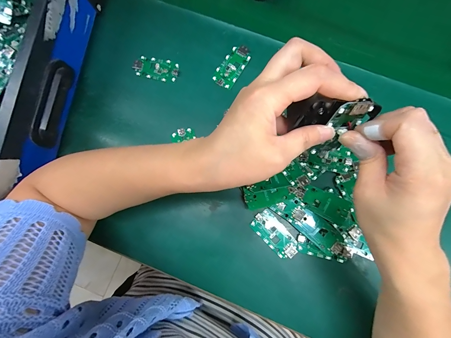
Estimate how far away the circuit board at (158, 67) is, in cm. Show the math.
Endpoints: (133, 63), (179, 73)
Real size ≈ 6.7 cm
Apparent size = √((179 − 133)² + (73 − 63)²) = 47 px
Focal length ≈ 240 px
Distance = focal length × real size ÷ apparent size = 240 × 6.7 ÷ 47 = 34.2 cm
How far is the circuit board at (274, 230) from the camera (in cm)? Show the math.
Endpoints: (256, 214), (295, 255)
Real size ≈ 7.0 cm
Apparent size = √((295 − 256)² + (255 − 214)²) = 57 px
Distance = focal length × real size ÷ apparent size = 240 × 7.0 ÷ 57 = 29.5 cm
